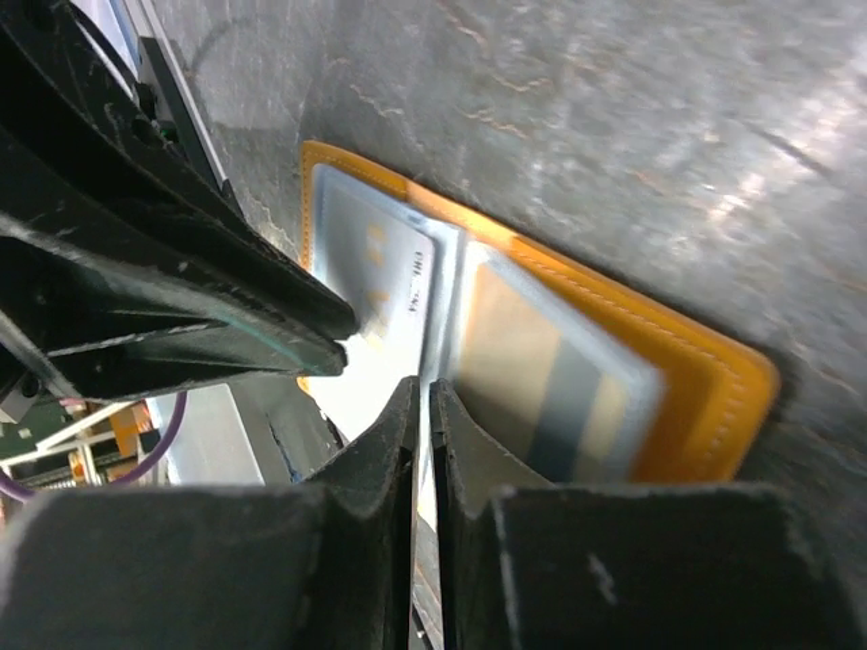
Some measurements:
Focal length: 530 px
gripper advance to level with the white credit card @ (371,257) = 1.4 inches
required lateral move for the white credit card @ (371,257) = left
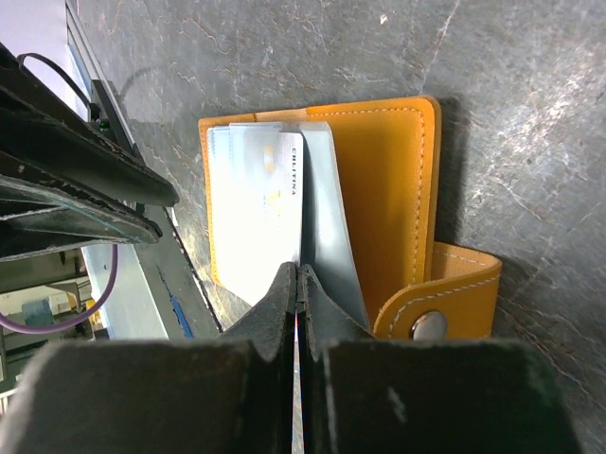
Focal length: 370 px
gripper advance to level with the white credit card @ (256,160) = 1.9 inches
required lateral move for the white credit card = left
